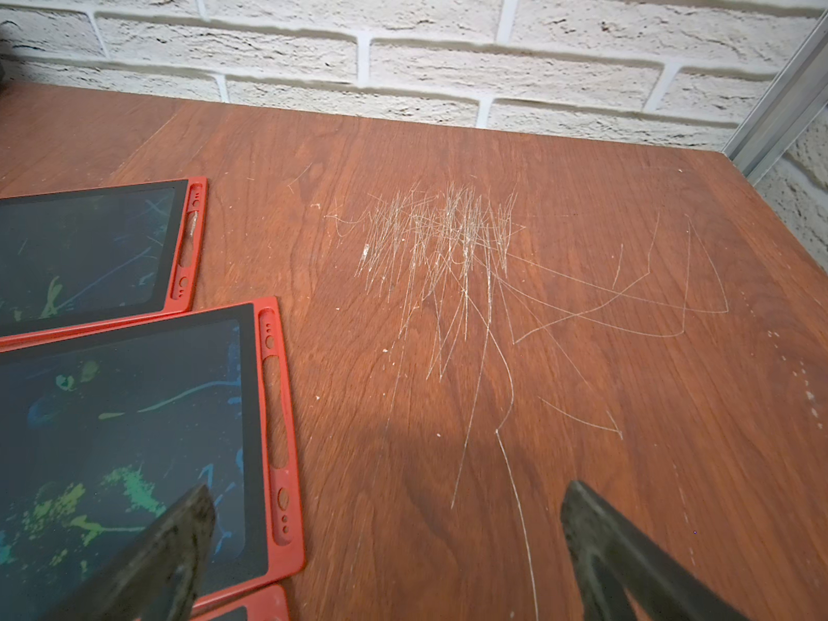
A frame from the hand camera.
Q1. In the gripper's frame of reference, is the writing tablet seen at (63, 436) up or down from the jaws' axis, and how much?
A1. down 4.0 centimeters

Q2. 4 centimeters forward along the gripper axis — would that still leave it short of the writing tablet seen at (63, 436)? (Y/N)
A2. Y

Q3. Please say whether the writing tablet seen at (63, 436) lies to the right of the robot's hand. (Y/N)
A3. N

